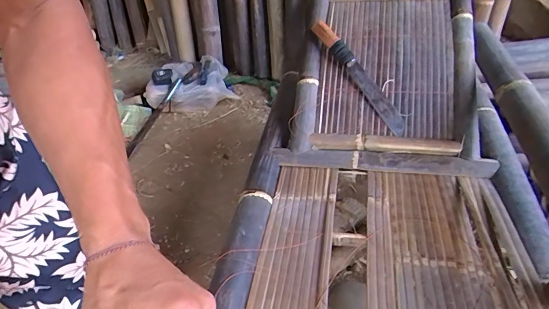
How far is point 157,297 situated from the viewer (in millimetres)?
228

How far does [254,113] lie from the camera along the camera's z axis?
1599 mm

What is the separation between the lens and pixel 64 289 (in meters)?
0.638

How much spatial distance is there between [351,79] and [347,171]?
0.220 m

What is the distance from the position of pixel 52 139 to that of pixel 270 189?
53.8 centimetres

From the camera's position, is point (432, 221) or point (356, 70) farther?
point (356, 70)

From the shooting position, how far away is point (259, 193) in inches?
30.22

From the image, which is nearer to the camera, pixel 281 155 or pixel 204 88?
pixel 281 155

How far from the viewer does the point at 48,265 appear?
57.6 cm

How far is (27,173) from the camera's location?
0.562 m

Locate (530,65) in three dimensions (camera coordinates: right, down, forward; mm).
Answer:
(1027, -356, 1483)

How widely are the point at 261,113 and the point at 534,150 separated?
1108 millimetres

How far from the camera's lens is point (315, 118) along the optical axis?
0.892 m

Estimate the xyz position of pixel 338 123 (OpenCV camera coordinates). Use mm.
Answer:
(150, -74, 878)

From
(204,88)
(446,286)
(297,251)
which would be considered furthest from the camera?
(204,88)

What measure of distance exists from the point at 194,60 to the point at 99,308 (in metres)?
1.629

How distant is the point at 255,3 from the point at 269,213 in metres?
1.165

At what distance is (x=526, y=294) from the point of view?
55.7 cm

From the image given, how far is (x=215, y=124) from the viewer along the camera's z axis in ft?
5.027

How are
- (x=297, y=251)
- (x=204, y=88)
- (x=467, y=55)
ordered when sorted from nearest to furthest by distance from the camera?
(x=297, y=251), (x=467, y=55), (x=204, y=88)

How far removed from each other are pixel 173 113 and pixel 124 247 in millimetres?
1401

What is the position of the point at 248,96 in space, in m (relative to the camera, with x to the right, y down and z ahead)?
(-0.116, -0.258, 1.681)

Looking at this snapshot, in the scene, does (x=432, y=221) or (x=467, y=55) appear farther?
(x=467, y=55)
